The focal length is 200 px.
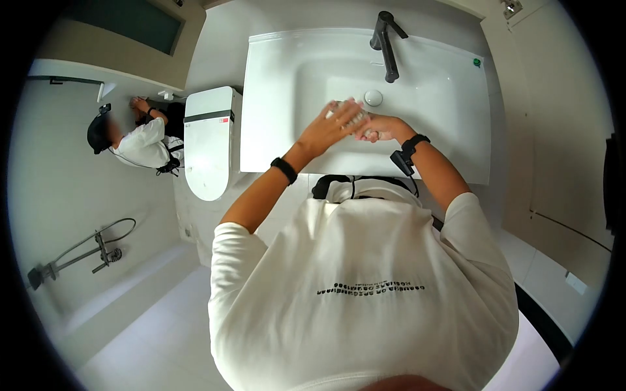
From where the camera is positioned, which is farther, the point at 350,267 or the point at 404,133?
the point at 404,133

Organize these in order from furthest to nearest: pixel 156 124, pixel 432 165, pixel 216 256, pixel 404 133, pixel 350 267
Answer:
pixel 156 124
pixel 404 133
pixel 432 165
pixel 216 256
pixel 350 267

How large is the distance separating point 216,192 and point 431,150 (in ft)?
3.802

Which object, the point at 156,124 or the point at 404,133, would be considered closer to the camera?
the point at 404,133

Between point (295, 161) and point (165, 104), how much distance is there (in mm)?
1501

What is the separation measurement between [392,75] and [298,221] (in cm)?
41.5

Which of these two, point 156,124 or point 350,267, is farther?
point 156,124

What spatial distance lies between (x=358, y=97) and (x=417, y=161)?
15.43 inches

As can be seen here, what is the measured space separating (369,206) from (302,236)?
5.78 inches

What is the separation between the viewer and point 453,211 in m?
0.295

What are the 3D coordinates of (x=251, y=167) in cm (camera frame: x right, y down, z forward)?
(-20.7, -5.7, 63.6)

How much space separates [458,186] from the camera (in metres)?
0.318

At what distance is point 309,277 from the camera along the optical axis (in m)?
0.281

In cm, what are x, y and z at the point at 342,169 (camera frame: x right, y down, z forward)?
(8.5, -4.8, 61.8)

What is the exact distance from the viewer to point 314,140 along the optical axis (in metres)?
0.444

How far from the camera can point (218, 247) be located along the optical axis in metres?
0.323

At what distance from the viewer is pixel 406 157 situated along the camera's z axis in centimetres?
43.5

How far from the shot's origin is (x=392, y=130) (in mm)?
456

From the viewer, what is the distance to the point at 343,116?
1.426 ft

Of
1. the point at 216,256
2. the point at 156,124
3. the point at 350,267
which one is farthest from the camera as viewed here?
the point at 156,124

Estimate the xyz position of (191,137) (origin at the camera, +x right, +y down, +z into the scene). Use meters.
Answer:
(-0.784, -0.301, 1.077)

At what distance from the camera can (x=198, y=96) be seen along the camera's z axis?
102.8cm

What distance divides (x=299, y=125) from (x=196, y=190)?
0.929m
